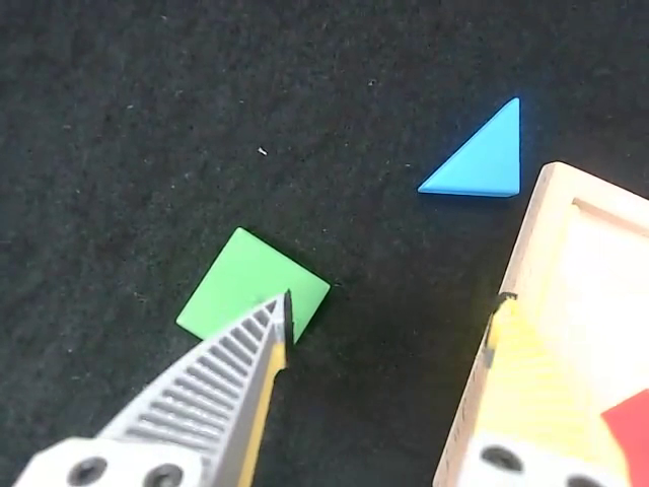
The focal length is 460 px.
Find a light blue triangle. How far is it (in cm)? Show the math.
Position in the image: (482, 156)
Endpoints: (466, 142), (515, 194)
Apparent size = √((515 - 466)² + (194 - 142)²) = 71 px
Physical size ≈ 2.5 cm
Distance from the camera = focal length · physical size / apparent size = 460 · 2.5 / 71 = 16.2 cm
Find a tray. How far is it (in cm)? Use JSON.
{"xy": [523, 245], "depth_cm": 16.2}
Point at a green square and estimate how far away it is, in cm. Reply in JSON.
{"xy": [253, 283], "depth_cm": 14.5}
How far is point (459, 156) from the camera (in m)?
0.16
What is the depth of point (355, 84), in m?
0.16
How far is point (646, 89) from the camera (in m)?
0.18
